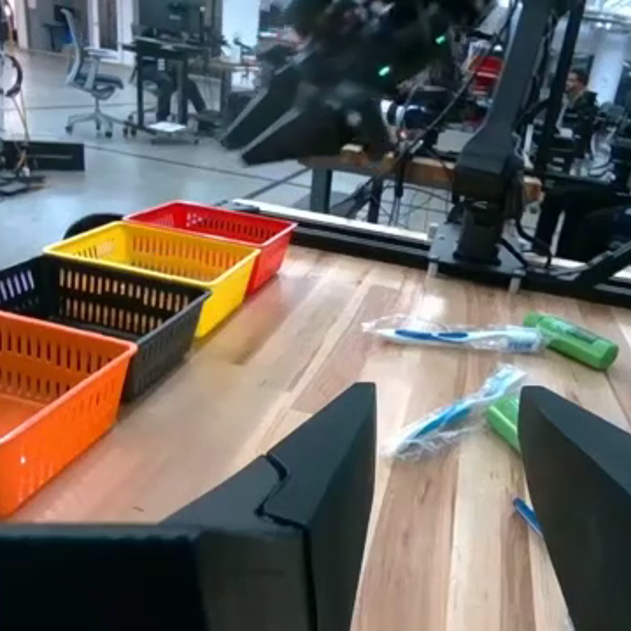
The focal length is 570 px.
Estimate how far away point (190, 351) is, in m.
0.472
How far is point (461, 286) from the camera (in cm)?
71.8
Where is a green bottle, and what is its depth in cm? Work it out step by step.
Location: (577, 342)
Edges: (524, 319), (615, 360)
Apparent span = √((615 − 524)² + (360 − 319)²) = 100 px
True span ≈ 10.4 cm
Depth = focal length × true span ÷ apparent span = 570 × 10.4 ÷ 100 = 59.3 cm
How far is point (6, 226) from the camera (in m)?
3.146
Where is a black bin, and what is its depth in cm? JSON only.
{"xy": [134, 307], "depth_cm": 46.7}
